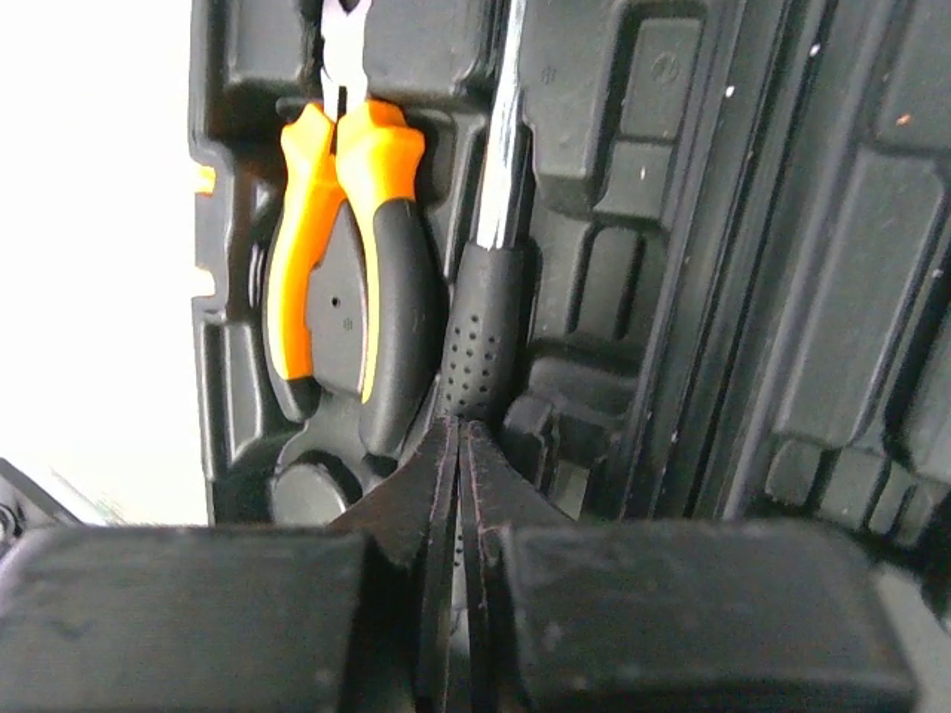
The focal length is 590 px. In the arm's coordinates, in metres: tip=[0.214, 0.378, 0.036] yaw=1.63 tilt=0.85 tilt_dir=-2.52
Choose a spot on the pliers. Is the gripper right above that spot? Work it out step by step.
Pliers: pixel (351, 149)
Where the gripper would land: (471, 427)
Gap right in the image: about -0.028 m
Gap up in the image: about 0.071 m
Image right, in the arm's axes = (cos(yaw), sin(yaw)) = (cos(1.63), sin(1.63)) = (-0.059, 0.998)
Image up, in the arm's axes = (-sin(yaw), cos(yaw)) = (-0.998, -0.059)
Move = gap right * image right + gap up * image up = -0.028 * (-0.059, 0.998) + 0.071 * (-0.998, -0.059) = (-0.069, -0.032) m
New position = tip + move = (0.214, 0.378) + (-0.069, -0.032) = (0.145, 0.346) m
Length of the move = sqrt((-0.069)^2 + (-0.032)^2) = 0.076 m
Lined up (within 0.02 m)? 0.076 >= 0.02, so no
